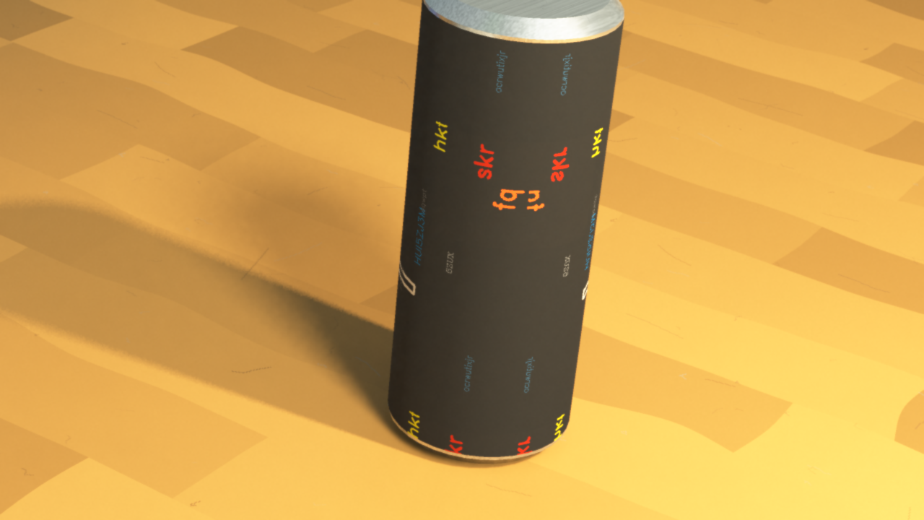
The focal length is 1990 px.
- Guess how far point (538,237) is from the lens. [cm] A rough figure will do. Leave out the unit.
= 53
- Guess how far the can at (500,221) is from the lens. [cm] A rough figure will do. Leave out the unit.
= 52
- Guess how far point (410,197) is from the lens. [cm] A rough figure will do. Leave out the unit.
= 54
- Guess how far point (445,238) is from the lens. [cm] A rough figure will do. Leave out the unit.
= 53
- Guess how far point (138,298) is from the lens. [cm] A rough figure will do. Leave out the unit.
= 63
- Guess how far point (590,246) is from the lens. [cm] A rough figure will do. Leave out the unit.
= 55
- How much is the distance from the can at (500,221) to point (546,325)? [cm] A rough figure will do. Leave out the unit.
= 4
